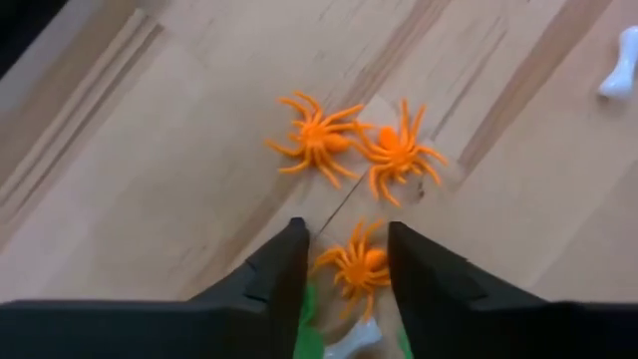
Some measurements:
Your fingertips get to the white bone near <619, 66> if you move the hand 0.086 metres to the right, 0.055 metres up and 0.014 metres forward.
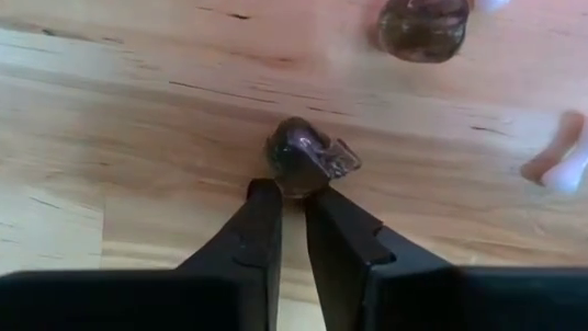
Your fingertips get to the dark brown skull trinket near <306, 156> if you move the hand 0.001 metres to the right, 0.015 metres up and 0.005 metres back.
